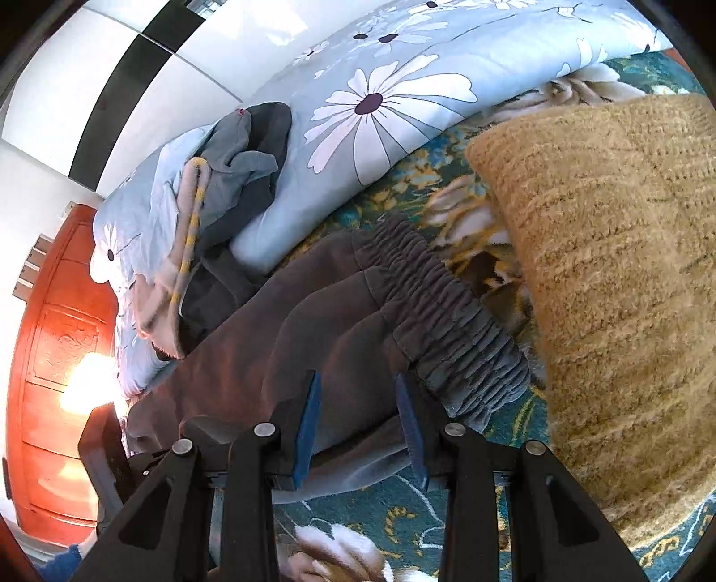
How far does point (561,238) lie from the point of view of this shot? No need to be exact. 76 mm
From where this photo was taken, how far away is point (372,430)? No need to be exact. 134 mm
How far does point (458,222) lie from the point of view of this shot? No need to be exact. 191 mm
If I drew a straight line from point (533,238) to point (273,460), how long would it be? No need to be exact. 116 mm
